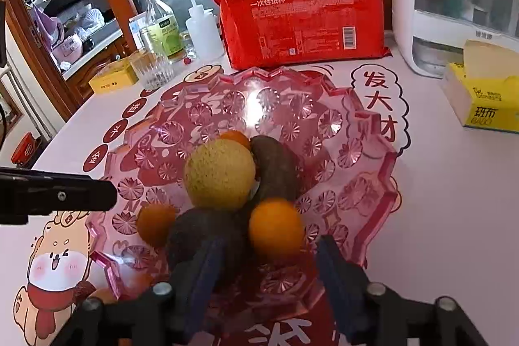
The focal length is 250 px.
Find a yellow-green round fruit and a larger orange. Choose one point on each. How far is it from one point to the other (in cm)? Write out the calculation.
Yellow-green round fruit: pixel (220, 171), depth: about 18.4 cm
Larger orange: pixel (275, 223), depth: about 16.3 cm
Difference across the image: about 5.3 cm
Depth difference = 18.4 - 16.3 = 2.1 cm
Straight-line distance = sqrt(difference across the image^2 + depth difference^2) = sqrt(5.3^2 + 2.1^2) = 5.7 cm
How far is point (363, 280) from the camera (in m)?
0.08
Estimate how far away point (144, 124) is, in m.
0.27
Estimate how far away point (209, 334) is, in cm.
17.5
